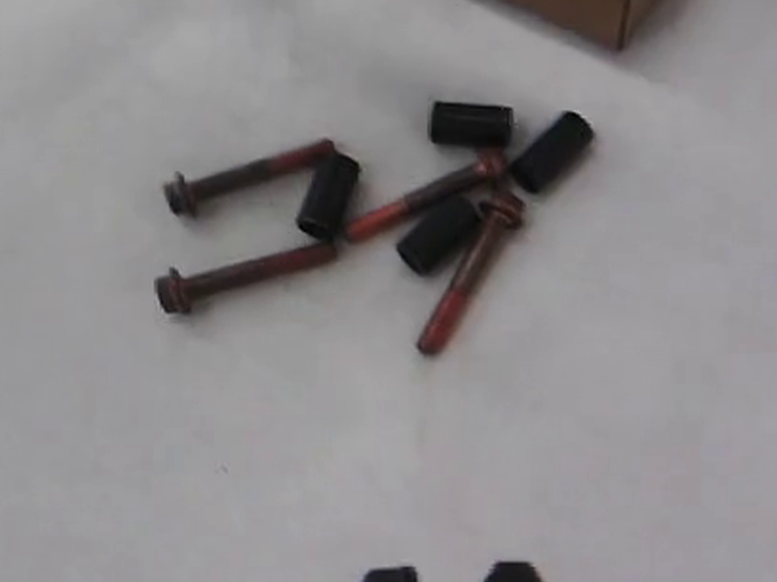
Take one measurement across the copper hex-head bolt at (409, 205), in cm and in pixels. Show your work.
Physical size ~ 7.5 cm
Opposite edges: (346, 237), (506, 157)
Apparent size = sqrt((506 - 346)**2 + (237 - 157)**2) = 179 px
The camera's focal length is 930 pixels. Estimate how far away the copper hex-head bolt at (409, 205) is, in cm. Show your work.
Depth = focal length * physical size / apparent size = 930 * 7.5 / 179 = 39.0 cm
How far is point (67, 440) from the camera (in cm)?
38.1
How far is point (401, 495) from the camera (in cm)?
36.3
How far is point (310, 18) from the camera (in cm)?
44.0
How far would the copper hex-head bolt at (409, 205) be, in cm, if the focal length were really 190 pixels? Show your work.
Depth = focal length * physical size / apparent size = 190 * 7.5 / 179 = 8.0 cm
